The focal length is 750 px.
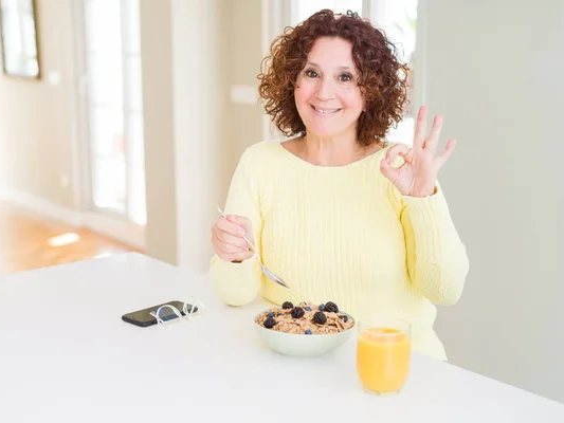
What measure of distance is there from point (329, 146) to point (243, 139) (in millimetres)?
2103

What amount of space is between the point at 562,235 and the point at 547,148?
28 cm

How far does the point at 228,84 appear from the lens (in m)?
3.93

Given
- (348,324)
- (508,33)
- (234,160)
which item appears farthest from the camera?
(234,160)

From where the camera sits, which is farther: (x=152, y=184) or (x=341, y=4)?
(x=152, y=184)

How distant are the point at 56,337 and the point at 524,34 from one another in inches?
69.2

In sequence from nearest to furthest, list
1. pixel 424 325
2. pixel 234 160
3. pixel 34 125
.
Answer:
pixel 424 325, pixel 234 160, pixel 34 125

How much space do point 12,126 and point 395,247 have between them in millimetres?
5132

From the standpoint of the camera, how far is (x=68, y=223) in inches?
217

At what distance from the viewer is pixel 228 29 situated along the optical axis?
3.88 metres

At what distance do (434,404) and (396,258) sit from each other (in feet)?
1.86

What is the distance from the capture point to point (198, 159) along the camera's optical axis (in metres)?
3.90

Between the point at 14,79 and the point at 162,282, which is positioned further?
the point at 14,79

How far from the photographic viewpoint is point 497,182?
8.39ft

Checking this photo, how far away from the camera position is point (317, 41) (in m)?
1.77

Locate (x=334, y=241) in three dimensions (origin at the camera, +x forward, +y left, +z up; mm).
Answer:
(1699, -119, -68)

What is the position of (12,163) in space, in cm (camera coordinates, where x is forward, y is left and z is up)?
(622, 224, 40)

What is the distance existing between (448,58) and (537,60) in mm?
351

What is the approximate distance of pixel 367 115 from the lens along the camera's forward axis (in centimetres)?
181

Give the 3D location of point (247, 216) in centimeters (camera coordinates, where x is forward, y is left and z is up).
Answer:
(175, 8, -1)

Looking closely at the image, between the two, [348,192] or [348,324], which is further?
[348,192]

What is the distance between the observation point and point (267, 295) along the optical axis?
1745 mm

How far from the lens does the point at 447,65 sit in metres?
2.66
